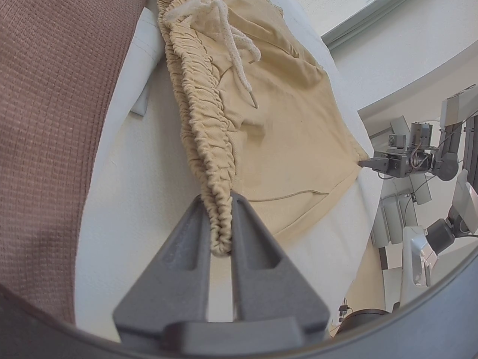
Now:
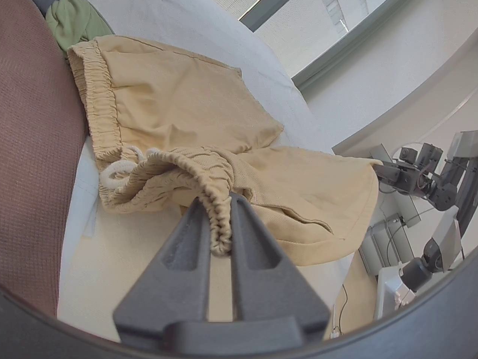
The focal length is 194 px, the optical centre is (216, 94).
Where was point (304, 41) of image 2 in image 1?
[332, 2]
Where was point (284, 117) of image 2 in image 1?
[317, 65]
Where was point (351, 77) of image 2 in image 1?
[377, 44]
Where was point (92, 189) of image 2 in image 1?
[151, 53]
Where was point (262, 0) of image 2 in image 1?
out of view
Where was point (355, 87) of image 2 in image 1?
[380, 55]
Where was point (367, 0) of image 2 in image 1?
out of view
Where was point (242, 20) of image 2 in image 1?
out of view
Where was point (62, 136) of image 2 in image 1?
out of view
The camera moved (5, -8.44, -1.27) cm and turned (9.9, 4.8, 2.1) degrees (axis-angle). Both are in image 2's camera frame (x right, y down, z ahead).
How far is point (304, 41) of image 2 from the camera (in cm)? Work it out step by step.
In image 1: (332, 2)
Lens distortion: too large to triangulate
Estimated depth ~ 182.1 cm
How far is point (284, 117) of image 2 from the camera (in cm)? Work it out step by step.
In image 1: (317, 65)
Lens distortion: too large to triangulate
Estimated depth ~ 67.4 cm
